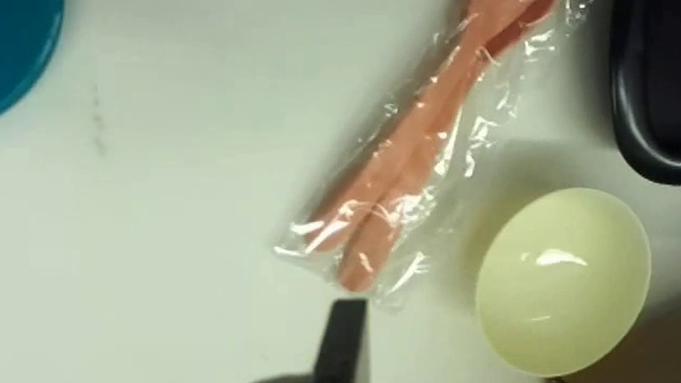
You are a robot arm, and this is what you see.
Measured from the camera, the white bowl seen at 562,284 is 358mm away.
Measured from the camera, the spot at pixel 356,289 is 327mm away.
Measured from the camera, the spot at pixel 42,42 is 269mm away.
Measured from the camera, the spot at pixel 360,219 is 319mm away.
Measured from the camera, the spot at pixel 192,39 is 291mm away.
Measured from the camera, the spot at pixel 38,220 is 293mm away.
